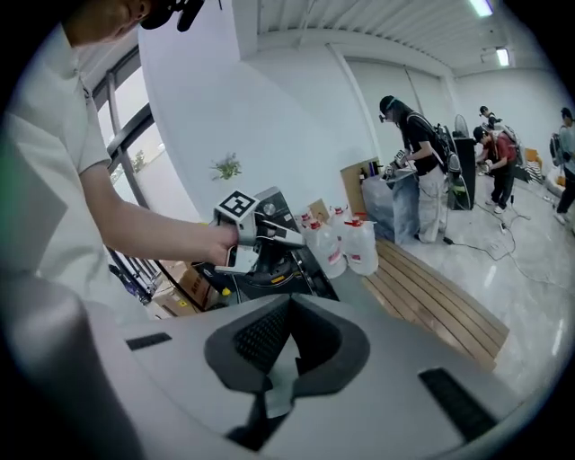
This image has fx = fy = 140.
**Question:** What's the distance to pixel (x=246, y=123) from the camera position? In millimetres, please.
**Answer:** 1141

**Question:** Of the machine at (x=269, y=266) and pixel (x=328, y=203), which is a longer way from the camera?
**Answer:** pixel (x=328, y=203)

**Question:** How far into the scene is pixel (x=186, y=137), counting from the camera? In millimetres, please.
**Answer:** 1056

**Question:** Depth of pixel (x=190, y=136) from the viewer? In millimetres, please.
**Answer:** 1062

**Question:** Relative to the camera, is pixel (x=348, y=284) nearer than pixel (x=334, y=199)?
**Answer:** yes

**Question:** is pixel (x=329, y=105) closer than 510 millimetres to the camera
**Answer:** no

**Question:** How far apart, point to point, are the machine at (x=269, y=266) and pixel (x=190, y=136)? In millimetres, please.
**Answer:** 1642

